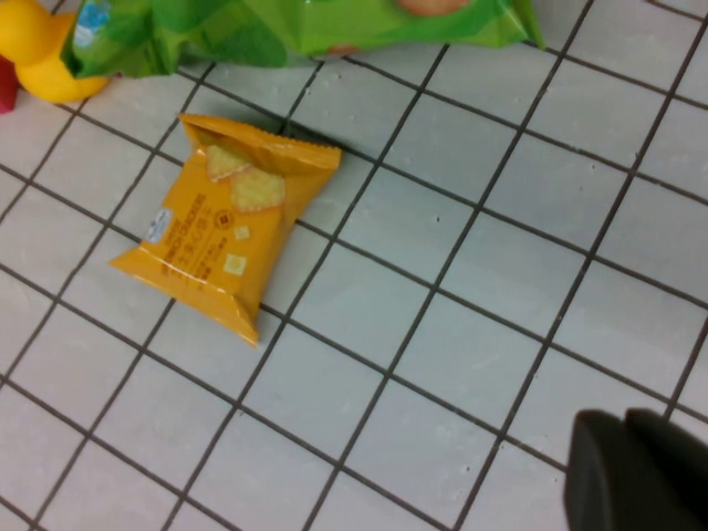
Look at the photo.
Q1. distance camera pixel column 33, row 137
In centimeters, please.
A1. Estimated at 31.6 centimeters.

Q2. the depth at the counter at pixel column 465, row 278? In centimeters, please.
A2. Close to 26.6 centimeters.

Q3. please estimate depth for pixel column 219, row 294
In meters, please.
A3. Roughly 0.256 meters from the viewpoint.

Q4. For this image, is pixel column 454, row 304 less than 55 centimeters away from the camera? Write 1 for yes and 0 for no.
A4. 1

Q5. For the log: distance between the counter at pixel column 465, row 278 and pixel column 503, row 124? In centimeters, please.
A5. Around 7.0 centimeters.

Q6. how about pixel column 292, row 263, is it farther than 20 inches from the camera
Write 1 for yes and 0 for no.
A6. 0

